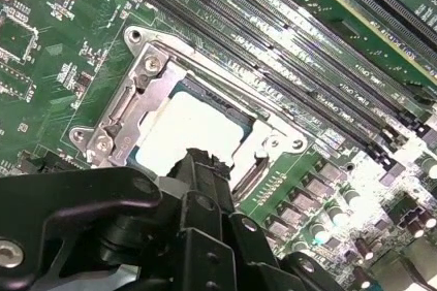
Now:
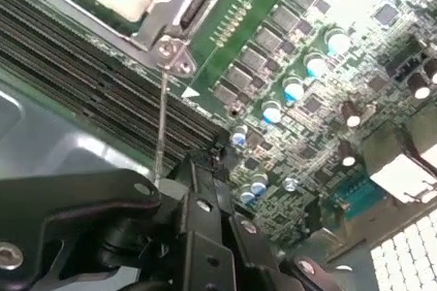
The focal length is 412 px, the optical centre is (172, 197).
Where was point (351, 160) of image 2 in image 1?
[367, 283]
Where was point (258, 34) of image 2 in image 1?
[295, 198]
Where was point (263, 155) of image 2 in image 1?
hidden
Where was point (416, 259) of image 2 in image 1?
out of view
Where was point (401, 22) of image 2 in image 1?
[397, 184]
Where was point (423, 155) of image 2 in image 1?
[428, 282]
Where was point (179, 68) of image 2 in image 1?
hidden
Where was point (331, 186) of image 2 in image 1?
out of view
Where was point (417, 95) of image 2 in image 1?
[416, 235]
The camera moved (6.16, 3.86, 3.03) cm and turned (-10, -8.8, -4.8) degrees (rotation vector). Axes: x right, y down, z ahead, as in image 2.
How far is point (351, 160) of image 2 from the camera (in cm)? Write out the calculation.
Match in image 1: (367, 283)
Lens distortion: small
Without the rotation = (367, 283) rotated by (10, 8.8, 4.8) degrees = (439, 234)
Disparity in x = 439 - 351 = 88 px
Pixels from centre = 439 - 172 = 267 px
Depth = (focal length * move right - pixels from centre * move ahead) / disparity = (412 * 6.16 - 267 * 3.03) / 88 = (2537.92 - 809.01) / 88 = 1728.91 / 88 = 19.6 cm
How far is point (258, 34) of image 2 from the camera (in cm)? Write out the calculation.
Match in image 1: (295, 198)
Lens distortion: small
Without the rotation = (295, 198) rotated by (10, 8.8, 4.8) degrees = (373, 137)
Disparity in x = 373 - 258 = 115 px
Pixels from centre = 373 - 172 = 201 px
Depth = (focal length * move right - pixels from centre * move ahead) / disparity = (412 * 6.16 - 201 * 3.03) / 115 = (2537.92 - 609.03) / 115 = 1928.89 / 115 = 16.8 cm
